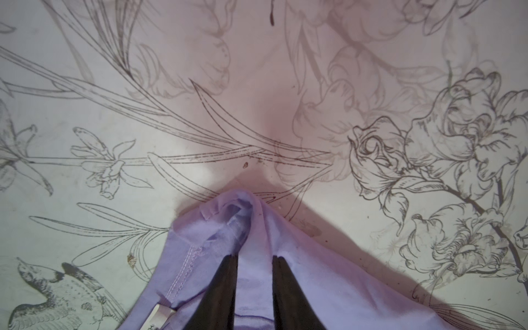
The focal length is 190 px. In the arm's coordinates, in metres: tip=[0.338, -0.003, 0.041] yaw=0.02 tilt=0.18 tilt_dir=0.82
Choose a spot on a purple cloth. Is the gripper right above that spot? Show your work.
Purple cloth: at (233, 225)
Going straight down, the gripper lands at: (252, 241)
Offset right in the image ≈ -0.011 m
Offset up in the image ≈ 0.005 m
Image right, in the arm's axes = (cos(yaw), sin(yaw)) = (cos(0.02), sin(0.02)) = (1.000, 0.020)
Image up, in the arm's axes = (-sin(yaw), cos(yaw)) = (-0.020, 1.000)
Move = offset right × image right + offset up × image up = -0.011 × (1.000, 0.020) + 0.005 × (-0.020, 1.000) = (-0.011, 0.005) m
Goal = tip + move = (0.338, -0.003) + (-0.011, 0.005) = (0.327, 0.002) m
Length of the move = √((-0.011)² + 0.005²) = 0.012 m
Lined up (within 0.02 m)? 0.012 < 0.02, so yes
